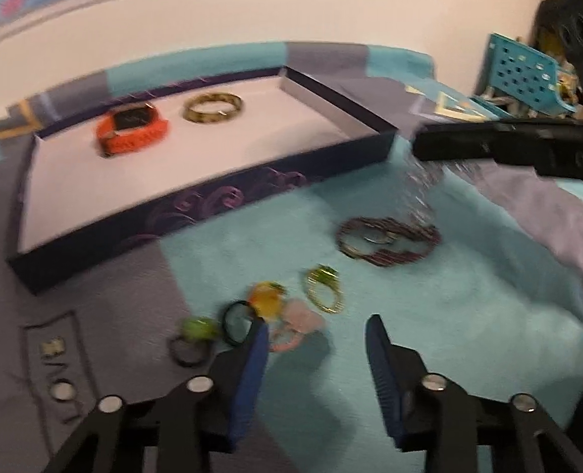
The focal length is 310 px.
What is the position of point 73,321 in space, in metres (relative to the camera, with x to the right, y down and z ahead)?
(-0.118, 0.044, 0.132)

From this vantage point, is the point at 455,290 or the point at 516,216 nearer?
the point at 455,290

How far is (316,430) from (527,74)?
3.103 feet

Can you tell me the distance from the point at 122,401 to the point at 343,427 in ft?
0.30

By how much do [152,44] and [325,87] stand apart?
0.761 feet

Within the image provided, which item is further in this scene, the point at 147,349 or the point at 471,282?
the point at 471,282

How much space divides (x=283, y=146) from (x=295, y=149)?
0.036 feet

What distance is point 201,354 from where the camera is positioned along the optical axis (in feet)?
0.43

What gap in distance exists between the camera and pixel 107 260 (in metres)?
0.16

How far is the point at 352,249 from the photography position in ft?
0.60

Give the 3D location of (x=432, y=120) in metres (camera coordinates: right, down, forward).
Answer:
(0.173, -0.147, 0.341)

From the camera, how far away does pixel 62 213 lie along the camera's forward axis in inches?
7.14

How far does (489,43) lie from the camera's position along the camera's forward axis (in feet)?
2.09

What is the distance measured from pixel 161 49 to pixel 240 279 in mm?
341

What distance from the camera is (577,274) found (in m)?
0.18

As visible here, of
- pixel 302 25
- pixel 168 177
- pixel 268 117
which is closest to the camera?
pixel 168 177

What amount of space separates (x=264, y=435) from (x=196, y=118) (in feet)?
0.88

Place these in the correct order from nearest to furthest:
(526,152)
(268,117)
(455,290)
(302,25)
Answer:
(526,152)
(455,290)
(268,117)
(302,25)

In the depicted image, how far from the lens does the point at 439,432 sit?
0.171 ft

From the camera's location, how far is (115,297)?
0.15 meters

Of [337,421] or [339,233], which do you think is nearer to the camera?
[337,421]

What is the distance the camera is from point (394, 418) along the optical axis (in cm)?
6.6

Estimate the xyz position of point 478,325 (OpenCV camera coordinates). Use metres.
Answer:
(0.108, 0.052, 0.151)
